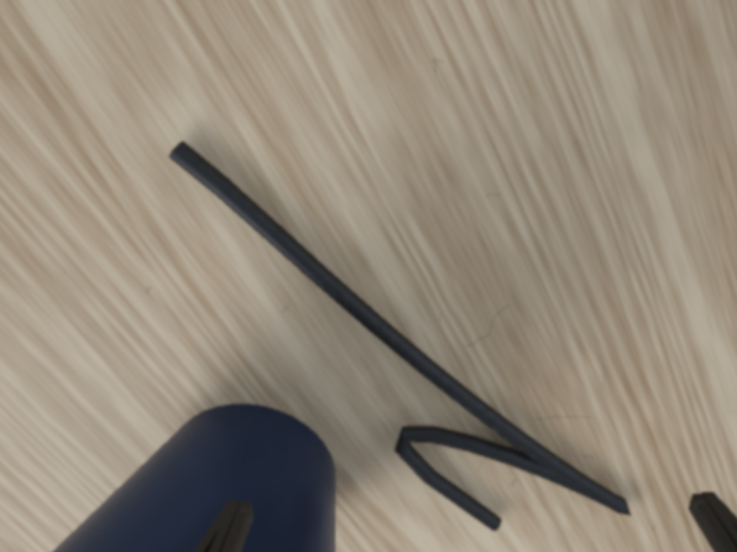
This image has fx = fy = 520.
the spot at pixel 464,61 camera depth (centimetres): 14
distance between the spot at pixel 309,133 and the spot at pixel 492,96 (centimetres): 5
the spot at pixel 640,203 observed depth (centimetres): 14
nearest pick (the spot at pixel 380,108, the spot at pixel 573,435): spot at pixel 380,108
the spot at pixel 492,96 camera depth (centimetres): 14
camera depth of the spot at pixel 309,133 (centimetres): 15
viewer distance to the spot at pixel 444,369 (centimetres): 17
